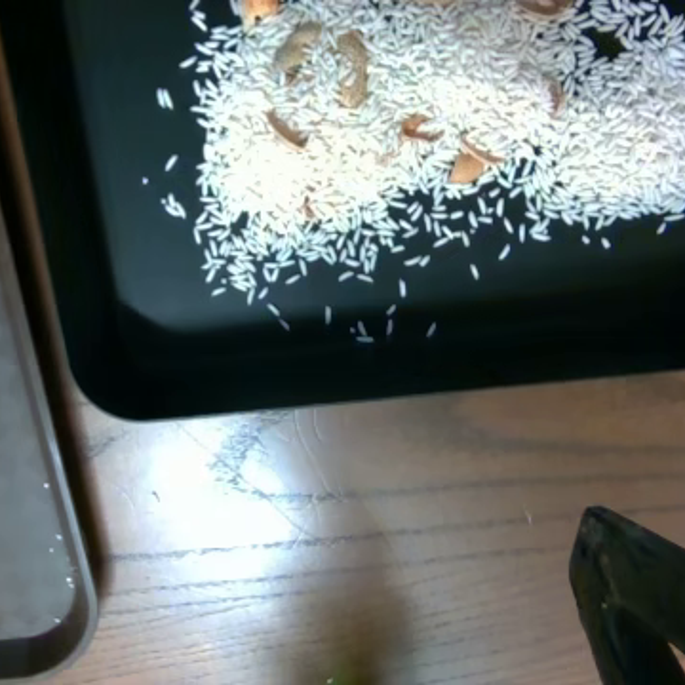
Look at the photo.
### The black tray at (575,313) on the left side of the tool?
no

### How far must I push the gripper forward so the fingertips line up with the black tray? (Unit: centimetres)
15.7 centimetres

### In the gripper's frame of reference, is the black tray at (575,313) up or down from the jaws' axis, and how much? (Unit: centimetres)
down 2.1 centimetres

